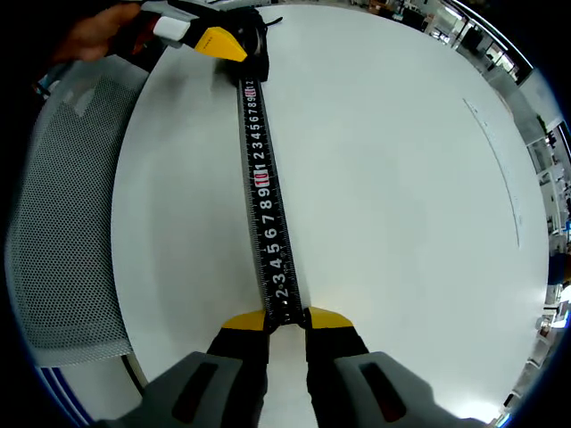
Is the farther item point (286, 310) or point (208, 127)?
point (208, 127)

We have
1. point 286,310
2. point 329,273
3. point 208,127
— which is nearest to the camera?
point 286,310

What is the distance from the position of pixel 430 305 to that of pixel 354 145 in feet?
0.54

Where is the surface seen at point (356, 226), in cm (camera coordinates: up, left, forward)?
(-0.4, -5.2, 13.8)

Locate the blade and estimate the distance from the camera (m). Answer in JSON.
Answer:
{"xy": [266, 205], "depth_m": 0.125}

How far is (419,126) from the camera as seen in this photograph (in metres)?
0.16

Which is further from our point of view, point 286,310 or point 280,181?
point 280,181

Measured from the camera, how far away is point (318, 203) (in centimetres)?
14.1

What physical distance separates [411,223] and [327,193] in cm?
8.0

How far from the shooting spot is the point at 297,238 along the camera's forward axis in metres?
0.14

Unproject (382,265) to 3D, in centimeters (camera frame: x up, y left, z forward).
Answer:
(-3.5, -7.4, 13.3)

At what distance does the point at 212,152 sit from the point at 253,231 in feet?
0.28

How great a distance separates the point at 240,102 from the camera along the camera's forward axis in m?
0.15

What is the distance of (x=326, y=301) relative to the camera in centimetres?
12.8

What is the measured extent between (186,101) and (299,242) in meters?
0.20

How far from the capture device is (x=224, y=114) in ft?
0.52

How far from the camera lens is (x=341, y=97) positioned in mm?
163

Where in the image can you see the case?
(252, 39)

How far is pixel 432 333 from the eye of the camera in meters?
0.12
